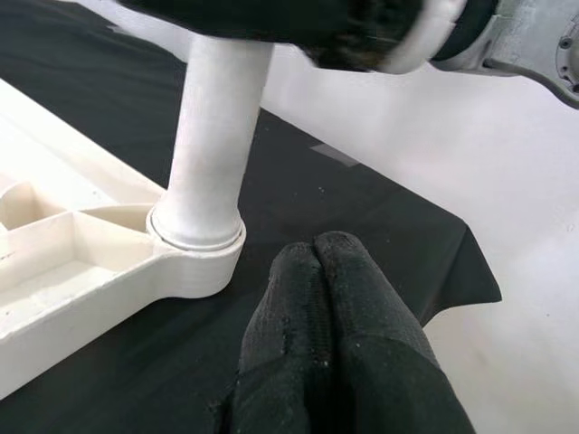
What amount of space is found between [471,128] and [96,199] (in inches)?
17.14

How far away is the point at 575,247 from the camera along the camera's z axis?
1.513ft

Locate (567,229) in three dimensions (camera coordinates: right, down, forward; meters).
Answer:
(0.351, 0.015, 0.458)

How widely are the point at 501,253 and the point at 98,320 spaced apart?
501 mm

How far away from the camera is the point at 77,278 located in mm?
202

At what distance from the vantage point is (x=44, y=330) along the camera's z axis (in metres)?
0.150

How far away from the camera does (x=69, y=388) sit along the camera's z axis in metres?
0.162

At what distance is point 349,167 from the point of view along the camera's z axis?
442mm

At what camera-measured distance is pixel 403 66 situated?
138 mm

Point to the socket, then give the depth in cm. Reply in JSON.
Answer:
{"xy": [194, 244], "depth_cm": 19.3}

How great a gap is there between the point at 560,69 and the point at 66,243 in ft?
0.869

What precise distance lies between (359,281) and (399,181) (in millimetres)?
478

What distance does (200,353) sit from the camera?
19.3 centimetres

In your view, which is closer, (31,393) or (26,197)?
(31,393)

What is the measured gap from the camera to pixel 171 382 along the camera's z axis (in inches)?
6.98

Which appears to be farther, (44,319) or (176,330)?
(176,330)

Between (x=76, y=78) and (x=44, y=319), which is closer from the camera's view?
(x=44, y=319)

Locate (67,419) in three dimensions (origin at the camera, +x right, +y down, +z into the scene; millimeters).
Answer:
(-94, 86, 153)
